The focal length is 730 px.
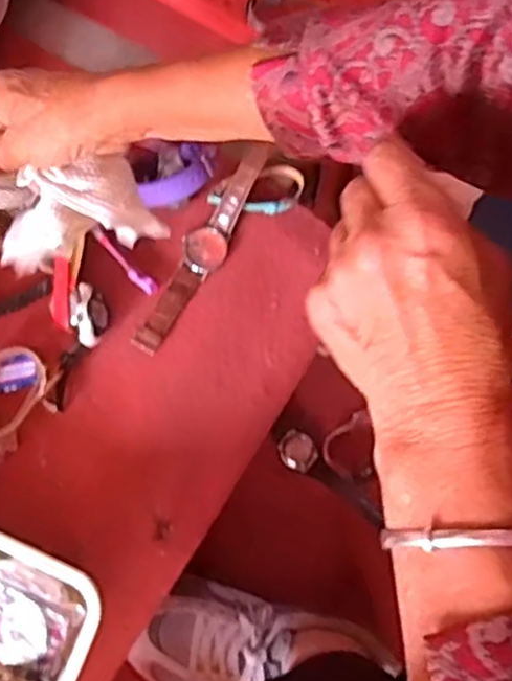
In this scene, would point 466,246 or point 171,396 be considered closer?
point 466,246

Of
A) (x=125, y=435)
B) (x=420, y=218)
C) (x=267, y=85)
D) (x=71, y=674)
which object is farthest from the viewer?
(x=125, y=435)

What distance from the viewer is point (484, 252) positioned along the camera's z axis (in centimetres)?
27.7

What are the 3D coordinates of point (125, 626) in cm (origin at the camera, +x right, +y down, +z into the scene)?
(-10.1, 21.4, 59.4)

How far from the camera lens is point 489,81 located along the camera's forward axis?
0.311m

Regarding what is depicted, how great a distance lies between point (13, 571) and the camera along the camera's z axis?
20.01 inches

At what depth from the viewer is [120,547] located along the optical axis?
0.573 meters

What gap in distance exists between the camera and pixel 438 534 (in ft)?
0.866

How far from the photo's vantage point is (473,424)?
0.268 m

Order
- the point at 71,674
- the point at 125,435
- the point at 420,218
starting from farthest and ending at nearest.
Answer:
the point at 125,435 → the point at 71,674 → the point at 420,218

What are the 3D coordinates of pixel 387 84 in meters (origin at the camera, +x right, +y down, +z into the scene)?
(0.060, -0.118, 0.325)

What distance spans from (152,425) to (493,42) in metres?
0.382

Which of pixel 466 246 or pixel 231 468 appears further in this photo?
pixel 231 468

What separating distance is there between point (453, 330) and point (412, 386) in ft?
0.086

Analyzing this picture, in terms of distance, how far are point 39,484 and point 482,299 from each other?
395 mm

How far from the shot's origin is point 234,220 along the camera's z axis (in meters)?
0.600

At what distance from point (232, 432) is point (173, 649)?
0.205 metres

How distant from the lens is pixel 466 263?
268 millimetres

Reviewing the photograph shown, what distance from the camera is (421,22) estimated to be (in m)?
0.312

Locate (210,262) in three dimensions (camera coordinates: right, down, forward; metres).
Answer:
(-0.037, -0.067, 0.596)

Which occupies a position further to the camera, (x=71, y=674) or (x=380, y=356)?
(x=71, y=674)

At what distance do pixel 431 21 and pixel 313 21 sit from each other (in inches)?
2.30

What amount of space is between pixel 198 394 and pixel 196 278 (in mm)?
92
